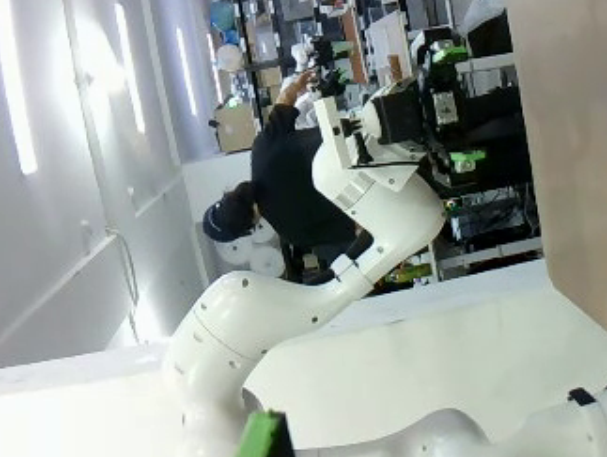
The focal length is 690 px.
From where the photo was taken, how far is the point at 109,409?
1.574m

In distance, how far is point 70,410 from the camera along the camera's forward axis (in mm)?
1593

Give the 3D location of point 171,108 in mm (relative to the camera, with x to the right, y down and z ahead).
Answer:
(-1182, -1049, 5954)

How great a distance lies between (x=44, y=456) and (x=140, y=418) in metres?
0.312

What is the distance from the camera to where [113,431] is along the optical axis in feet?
5.174

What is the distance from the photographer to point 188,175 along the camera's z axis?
19.546 feet

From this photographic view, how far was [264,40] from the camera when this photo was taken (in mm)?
5771

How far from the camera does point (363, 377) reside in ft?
4.980

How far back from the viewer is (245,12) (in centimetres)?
571.7

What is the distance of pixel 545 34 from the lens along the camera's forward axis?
99.4 cm

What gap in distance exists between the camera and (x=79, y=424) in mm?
1591

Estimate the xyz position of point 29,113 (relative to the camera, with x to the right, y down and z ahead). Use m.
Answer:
(-1.479, -0.593, 3.446)

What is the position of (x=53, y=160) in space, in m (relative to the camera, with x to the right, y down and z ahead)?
(-1.411, -0.366, 3.678)
